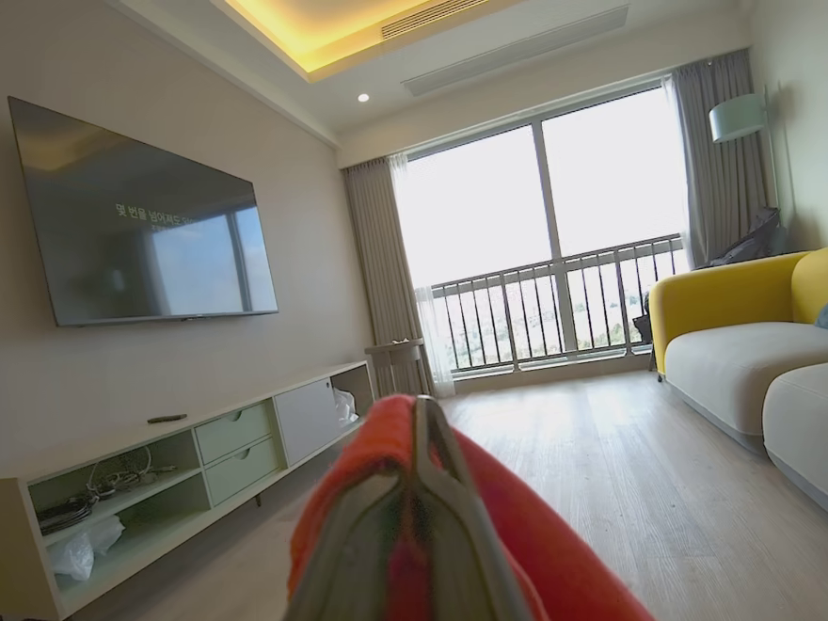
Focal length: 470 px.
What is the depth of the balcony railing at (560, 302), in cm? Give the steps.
True size ≈ 76.5 cm
Edges: (552, 261), (572, 357)
Size in pixels = √((572 − 552)² + (357 − 261)²) = 98 px
Depth = focal length × true size / size in pixels = 470 × 76.5 / 98 = 366.9 cm
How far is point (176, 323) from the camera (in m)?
2.026
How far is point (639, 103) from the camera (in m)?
3.269
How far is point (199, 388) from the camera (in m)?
2.077
